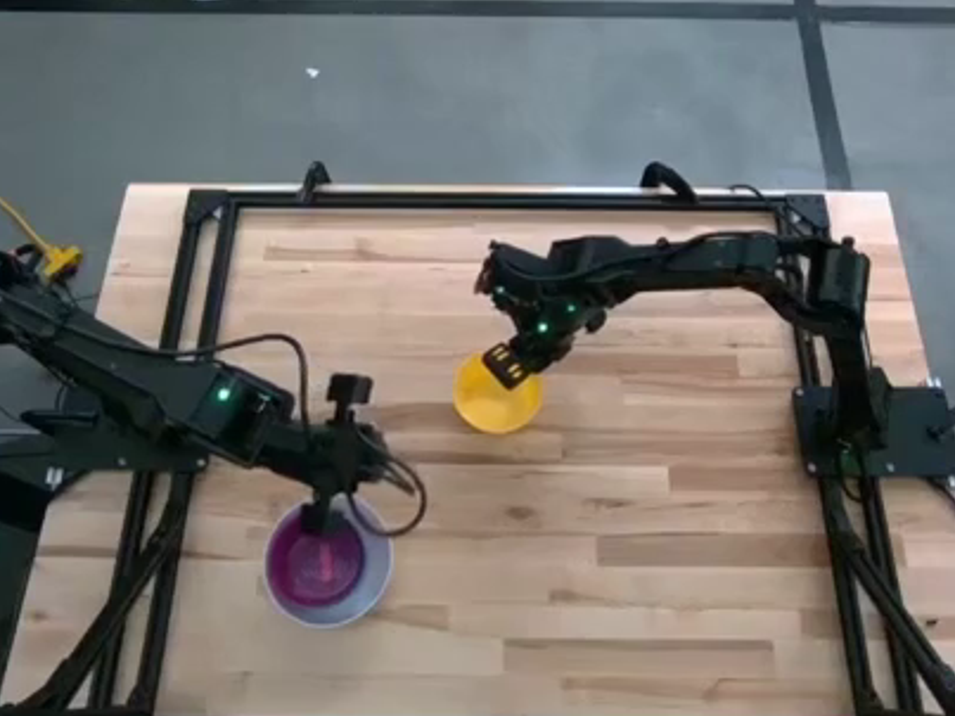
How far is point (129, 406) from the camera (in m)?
0.881
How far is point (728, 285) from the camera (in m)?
0.755
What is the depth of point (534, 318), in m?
0.946
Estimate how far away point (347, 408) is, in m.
0.852
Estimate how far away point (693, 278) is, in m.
0.764
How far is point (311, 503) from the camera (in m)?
0.823
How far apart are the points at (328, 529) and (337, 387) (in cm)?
15.5
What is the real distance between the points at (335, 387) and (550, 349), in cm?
27.5
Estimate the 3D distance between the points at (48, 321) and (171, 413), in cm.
13.3
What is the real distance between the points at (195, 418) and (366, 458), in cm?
17.6
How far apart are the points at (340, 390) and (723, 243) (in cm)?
44.0
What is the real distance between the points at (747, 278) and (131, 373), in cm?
57.9
